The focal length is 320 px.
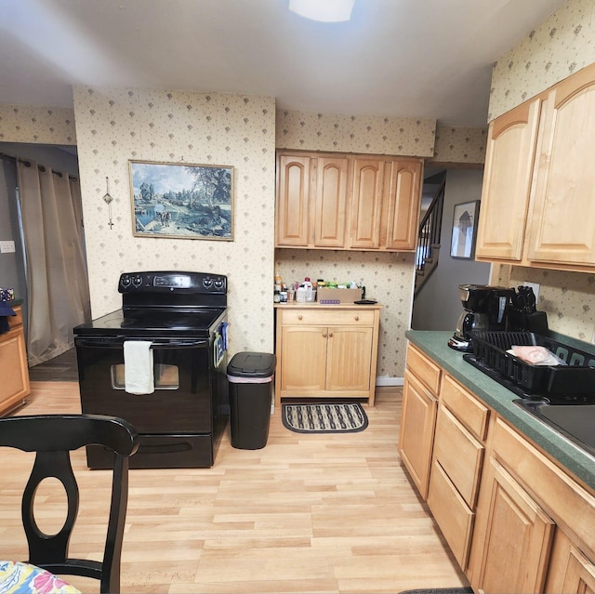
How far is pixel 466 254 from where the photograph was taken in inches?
136

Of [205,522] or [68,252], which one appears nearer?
[205,522]

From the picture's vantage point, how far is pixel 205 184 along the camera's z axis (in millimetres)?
2467

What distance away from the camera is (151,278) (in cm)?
244

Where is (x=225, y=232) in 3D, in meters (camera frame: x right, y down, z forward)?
(-0.57, -0.51, 2.53)

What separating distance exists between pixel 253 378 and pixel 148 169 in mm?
1757

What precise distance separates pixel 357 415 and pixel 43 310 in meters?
3.69

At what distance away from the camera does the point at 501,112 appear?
1.79m

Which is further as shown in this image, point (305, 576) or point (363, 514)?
point (363, 514)

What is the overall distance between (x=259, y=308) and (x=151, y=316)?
0.83 metres

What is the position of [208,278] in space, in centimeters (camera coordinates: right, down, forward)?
(-69, -15, 249)

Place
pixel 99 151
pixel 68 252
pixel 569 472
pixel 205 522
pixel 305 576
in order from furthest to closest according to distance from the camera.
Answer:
1. pixel 68 252
2. pixel 99 151
3. pixel 205 522
4. pixel 305 576
5. pixel 569 472

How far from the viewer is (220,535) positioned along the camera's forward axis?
155 centimetres

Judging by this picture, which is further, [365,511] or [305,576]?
[365,511]

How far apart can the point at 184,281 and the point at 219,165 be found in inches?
36.6

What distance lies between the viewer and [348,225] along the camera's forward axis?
278cm

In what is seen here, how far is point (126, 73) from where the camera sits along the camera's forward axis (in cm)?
212

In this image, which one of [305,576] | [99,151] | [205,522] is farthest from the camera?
[99,151]

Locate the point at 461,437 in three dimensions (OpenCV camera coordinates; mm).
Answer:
(685, 586, 1329)

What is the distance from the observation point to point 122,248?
2496 mm

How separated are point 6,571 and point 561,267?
80.7 inches

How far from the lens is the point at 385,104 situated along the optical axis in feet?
8.20

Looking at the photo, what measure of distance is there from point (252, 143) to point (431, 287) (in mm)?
3100
